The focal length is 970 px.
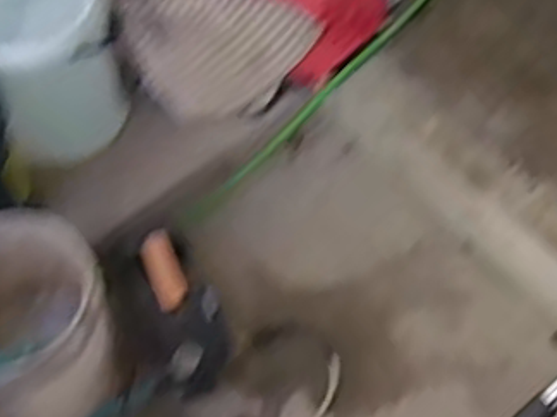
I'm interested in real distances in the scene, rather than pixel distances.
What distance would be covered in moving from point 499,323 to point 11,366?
84.4 centimetres

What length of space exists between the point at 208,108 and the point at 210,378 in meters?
0.549

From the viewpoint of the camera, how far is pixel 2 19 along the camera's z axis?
1.766 metres

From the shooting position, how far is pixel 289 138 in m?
1.939

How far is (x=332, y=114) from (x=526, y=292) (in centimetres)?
52.6

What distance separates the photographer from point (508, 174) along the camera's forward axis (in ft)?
5.470

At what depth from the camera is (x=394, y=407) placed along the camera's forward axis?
1.663 m

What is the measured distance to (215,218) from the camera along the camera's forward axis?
1.887m

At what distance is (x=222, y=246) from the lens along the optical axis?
1.851 metres

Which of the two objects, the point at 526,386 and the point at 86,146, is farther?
the point at 86,146

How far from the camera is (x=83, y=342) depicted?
1.539 metres

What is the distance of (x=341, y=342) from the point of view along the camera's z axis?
169.8cm

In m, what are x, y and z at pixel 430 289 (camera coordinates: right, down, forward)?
(0.285, 0.151, 1.797)

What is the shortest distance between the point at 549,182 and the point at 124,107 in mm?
827

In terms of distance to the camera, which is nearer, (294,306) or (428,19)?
(294,306)

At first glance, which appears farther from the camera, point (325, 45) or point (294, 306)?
point (325, 45)

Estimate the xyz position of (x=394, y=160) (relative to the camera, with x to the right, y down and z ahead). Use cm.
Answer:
(22.6, -9.4, 187.5)

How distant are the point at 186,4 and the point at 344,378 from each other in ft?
2.465

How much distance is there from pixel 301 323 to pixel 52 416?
445mm

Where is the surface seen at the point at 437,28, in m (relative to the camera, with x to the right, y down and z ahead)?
(0.321, -0.364, 1.931)

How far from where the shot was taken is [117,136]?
1.919 m
